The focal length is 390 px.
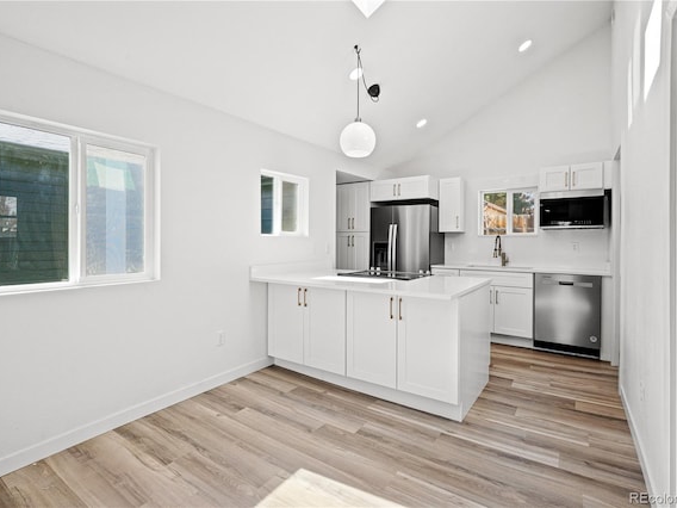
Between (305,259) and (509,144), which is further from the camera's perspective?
(509,144)

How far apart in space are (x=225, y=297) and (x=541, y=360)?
3347 millimetres

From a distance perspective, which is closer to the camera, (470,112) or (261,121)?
(261,121)

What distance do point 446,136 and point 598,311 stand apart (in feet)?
9.92

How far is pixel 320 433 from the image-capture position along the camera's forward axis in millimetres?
2583

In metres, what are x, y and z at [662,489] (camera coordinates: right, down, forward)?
(1.38, 1.00, 1.71)

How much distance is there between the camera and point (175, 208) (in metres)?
3.01

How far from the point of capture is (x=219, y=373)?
11.1ft

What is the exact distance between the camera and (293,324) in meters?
3.64

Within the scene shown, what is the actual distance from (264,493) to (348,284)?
1.64 metres

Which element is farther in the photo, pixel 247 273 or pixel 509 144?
pixel 509 144

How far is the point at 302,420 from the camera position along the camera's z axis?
2766 millimetres

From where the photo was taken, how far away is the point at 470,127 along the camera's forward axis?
5571 millimetres

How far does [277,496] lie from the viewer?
195cm

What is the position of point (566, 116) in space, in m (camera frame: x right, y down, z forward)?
(2.82, -1.70, 4.91)

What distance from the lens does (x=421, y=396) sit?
292cm

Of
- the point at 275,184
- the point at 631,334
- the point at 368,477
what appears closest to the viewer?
the point at 368,477

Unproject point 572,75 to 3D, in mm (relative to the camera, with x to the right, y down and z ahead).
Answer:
(2864, -2185, 4872)

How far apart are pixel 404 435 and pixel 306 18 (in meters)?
2.97

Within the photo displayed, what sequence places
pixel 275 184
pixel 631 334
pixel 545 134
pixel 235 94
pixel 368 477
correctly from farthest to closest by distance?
1. pixel 545 134
2. pixel 275 184
3. pixel 235 94
4. pixel 631 334
5. pixel 368 477

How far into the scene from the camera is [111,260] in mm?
2673

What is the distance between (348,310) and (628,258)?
214 cm

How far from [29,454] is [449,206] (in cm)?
500
